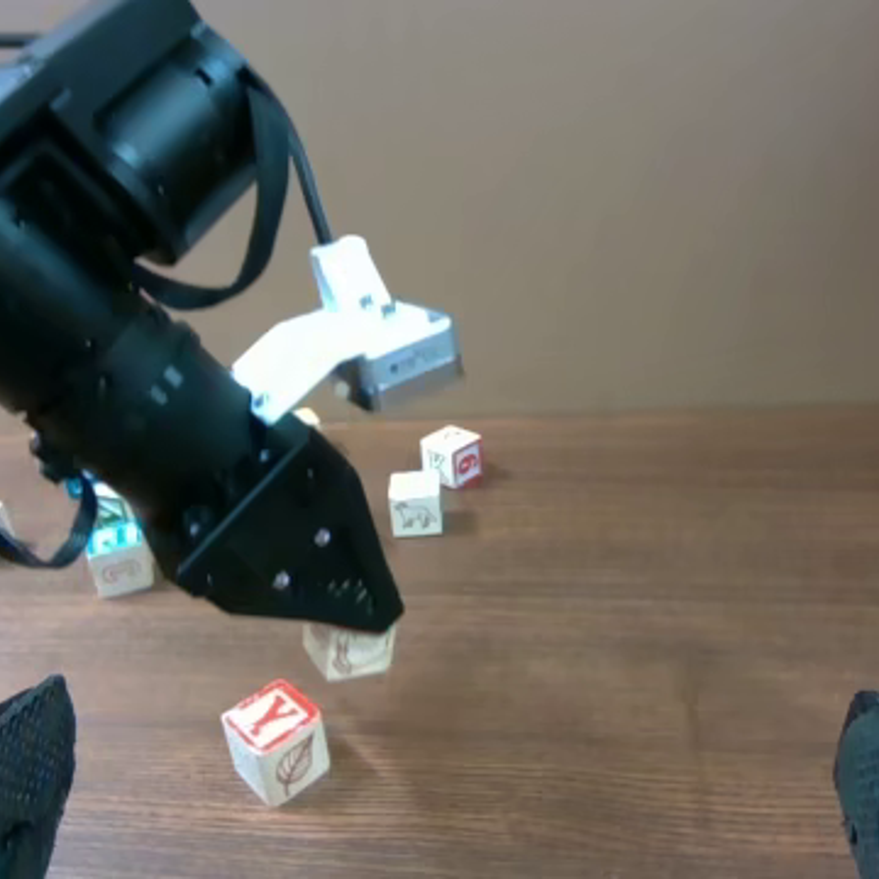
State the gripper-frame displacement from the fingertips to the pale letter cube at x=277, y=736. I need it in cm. left 7.1 cm, then down 16.1 cm, then forward 15.9 cm
